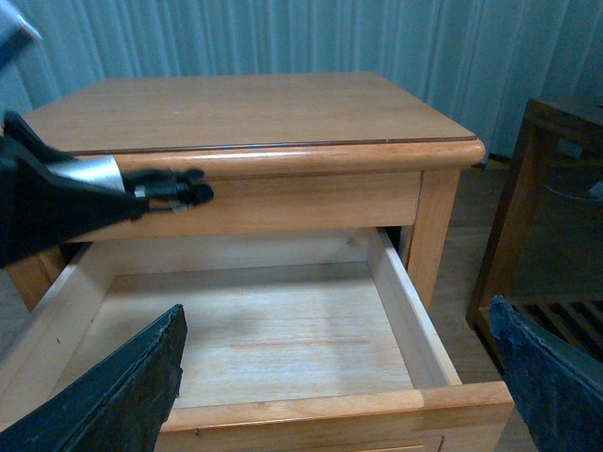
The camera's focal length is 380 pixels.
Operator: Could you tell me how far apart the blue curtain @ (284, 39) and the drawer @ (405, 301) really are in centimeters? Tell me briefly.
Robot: Somewhere around 117.5 centimeters.
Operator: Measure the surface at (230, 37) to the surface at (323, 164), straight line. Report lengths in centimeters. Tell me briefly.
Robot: My estimate is 110.0 centimeters.
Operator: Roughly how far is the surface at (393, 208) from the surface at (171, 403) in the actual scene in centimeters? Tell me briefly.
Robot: Straight line: 31.4 centimeters.
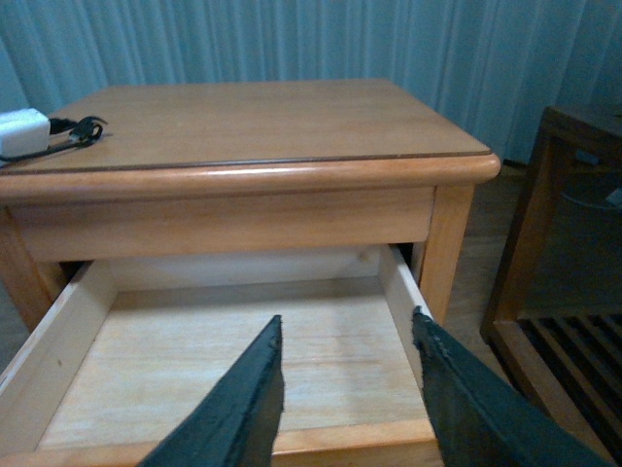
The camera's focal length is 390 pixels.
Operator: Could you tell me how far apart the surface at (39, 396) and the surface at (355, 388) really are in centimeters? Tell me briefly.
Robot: Somewhere around 27.2 centimeters.
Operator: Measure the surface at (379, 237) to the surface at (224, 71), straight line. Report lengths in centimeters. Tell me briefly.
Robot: My estimate is 110.9 centimeters.
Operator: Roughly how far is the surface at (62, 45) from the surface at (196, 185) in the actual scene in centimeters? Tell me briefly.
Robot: Straight line: 116.9 centimeters.
